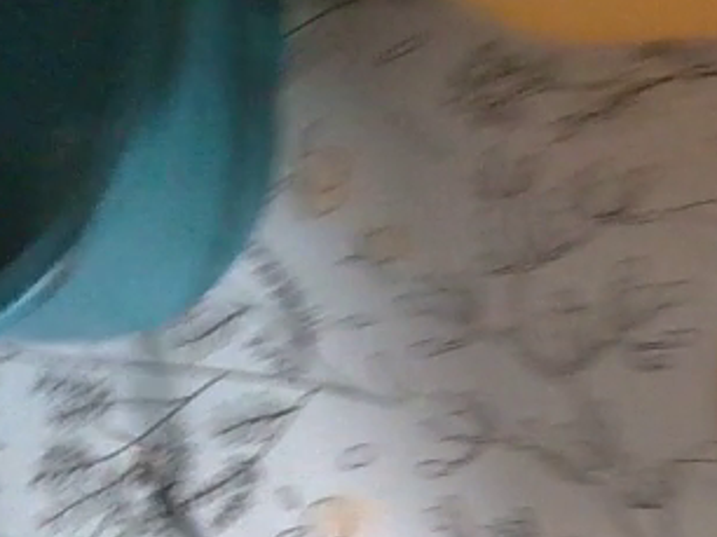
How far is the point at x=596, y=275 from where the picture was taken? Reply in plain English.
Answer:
That's 168 mm.
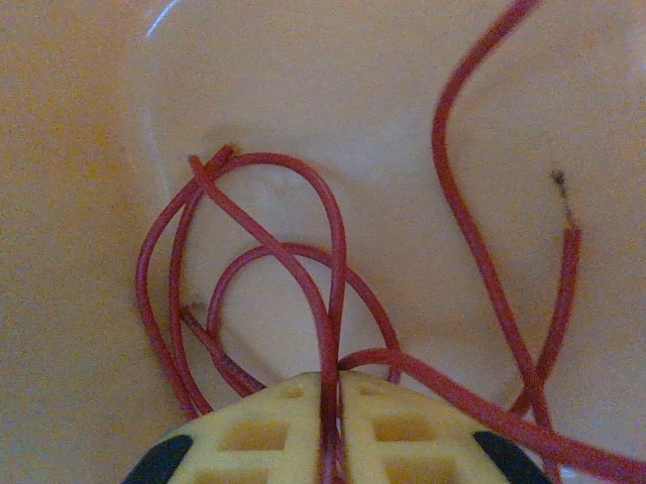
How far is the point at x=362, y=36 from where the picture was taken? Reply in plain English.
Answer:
That's 99 mm.
